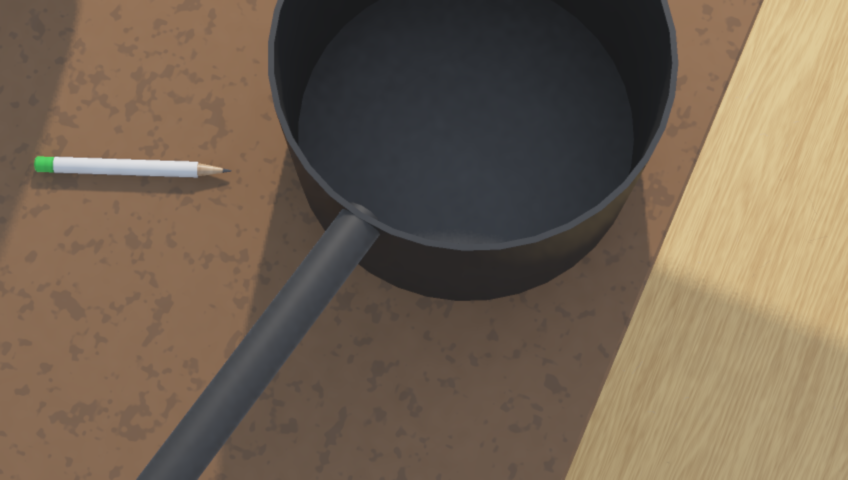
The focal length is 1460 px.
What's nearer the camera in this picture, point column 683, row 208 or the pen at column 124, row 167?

pen at column 124, row 167

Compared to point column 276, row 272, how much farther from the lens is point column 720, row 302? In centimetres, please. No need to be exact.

75

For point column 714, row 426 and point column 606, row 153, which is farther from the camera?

point column 714, row 426

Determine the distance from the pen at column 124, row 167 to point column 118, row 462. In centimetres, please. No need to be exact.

16

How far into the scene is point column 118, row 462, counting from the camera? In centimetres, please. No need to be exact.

77

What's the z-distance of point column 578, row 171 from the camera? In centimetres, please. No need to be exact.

81

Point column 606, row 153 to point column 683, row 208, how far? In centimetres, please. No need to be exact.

79

